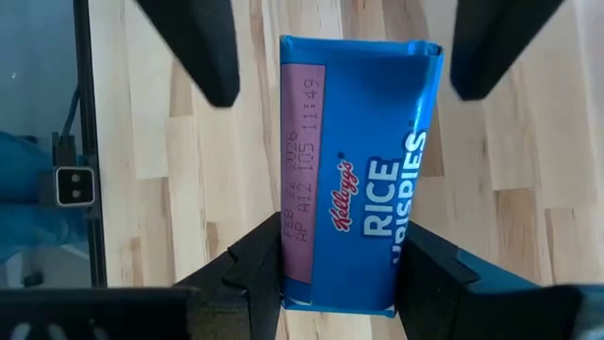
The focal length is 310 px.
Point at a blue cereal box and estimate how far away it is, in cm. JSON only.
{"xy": [360, 85], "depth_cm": 7.2}
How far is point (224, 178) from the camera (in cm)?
35.4
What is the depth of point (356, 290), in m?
0.082
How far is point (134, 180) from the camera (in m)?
0.374
